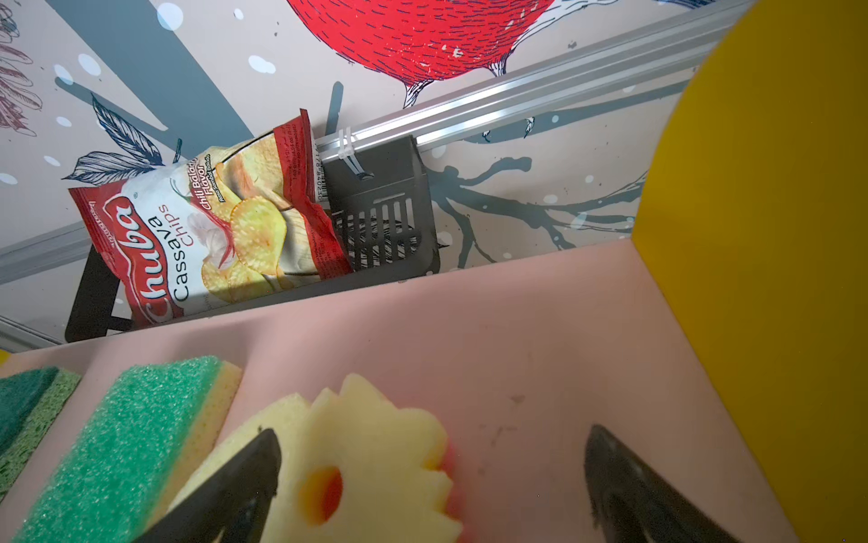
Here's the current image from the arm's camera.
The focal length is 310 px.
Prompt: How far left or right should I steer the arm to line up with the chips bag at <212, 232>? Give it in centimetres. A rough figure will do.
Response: left: 21 centimetres

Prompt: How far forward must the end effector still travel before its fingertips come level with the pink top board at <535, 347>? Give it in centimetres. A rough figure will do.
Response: ~5 centimetres

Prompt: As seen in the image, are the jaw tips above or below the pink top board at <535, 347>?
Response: below

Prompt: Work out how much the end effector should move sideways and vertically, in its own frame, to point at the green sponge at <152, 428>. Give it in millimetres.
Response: left: 136 millimetres, down: 45 millimetres

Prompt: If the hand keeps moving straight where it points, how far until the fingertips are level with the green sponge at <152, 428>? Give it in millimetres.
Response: ~39 millimetres

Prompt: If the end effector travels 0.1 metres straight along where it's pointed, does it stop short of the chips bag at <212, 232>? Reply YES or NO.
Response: YES

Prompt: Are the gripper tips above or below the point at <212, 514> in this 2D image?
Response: above

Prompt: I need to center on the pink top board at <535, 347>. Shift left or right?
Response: right

